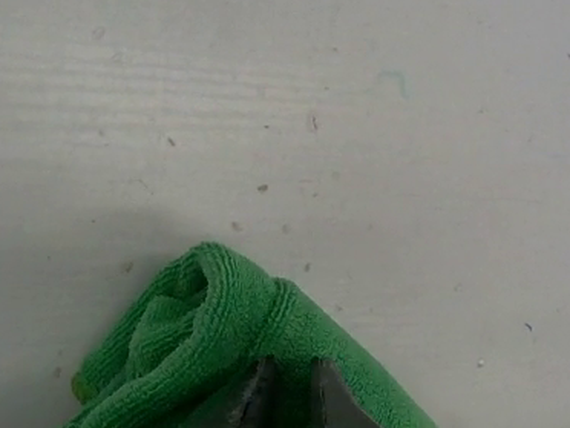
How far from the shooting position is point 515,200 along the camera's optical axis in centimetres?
25.0

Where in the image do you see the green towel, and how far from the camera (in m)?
(172, 356), 0.139 m

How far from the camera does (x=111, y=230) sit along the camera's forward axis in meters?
0.180

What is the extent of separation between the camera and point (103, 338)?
0.178 metres

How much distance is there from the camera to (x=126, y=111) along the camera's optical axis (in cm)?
18.1

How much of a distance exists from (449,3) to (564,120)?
78 millimetres

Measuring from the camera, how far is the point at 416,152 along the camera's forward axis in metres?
0.227

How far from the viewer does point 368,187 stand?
8.57 inches

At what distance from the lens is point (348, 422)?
9.7 cm

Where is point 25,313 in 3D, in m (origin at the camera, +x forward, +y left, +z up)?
(0.170, 0.073, -0.028)

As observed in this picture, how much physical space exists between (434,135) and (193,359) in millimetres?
137

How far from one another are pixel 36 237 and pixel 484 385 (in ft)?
0.605

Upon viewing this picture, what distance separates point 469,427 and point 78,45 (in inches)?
8.04

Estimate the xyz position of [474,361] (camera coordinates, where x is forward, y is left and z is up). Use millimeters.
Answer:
(242, -80, -62)

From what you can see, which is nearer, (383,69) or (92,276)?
(92,276)

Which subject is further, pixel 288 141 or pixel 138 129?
pixel 288 141

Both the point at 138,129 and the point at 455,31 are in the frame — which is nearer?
the point at 138,129

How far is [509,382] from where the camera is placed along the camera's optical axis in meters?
0.252
